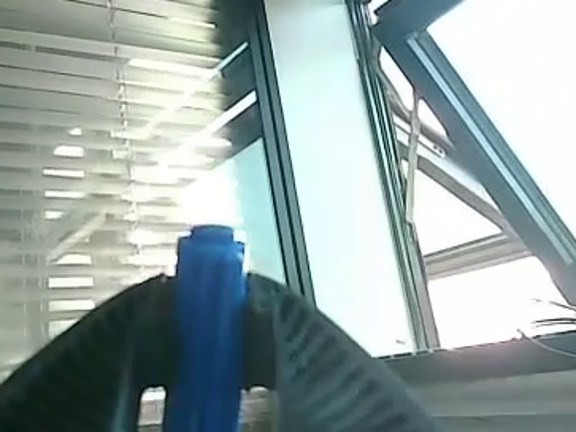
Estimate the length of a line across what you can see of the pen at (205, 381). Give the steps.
True size ≈ 1.2 cm
Endpoints: (174, 379), (243, 385)
Size in the image = sqrt((243 - 174)^2 + (385 - 379)^2) = 69 px
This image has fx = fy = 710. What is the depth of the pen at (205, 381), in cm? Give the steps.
Depth = focal length * true size / size in the image = 710 * 1.2 / 69 = 12.3 cm
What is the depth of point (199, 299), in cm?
12.1
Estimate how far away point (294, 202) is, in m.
0.892
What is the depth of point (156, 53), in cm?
87.3
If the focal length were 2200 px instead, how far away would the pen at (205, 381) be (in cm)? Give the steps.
Depth = focal length * true size / size in the image = 2200 * 1.2 / 69 = 38.3 cm
